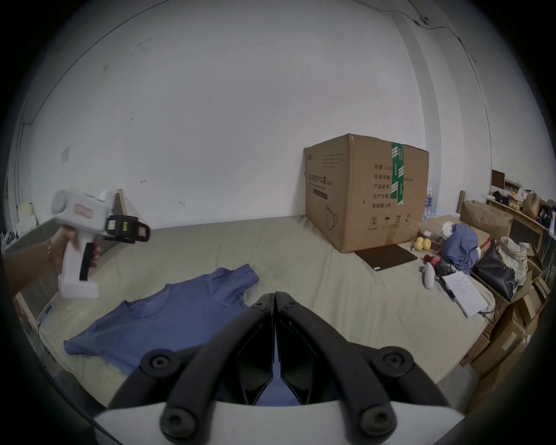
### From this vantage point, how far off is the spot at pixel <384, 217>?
It's about 0.644 m away.

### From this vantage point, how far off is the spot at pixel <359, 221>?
It's about 0.636 m away.

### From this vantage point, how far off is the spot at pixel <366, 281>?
It's about 0.482 m away.

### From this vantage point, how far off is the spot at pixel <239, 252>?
It's about 0.718 m away.

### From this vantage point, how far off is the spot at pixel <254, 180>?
It's about 1.114 m away.

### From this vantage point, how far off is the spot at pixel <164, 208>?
It's about 1.071 m away.

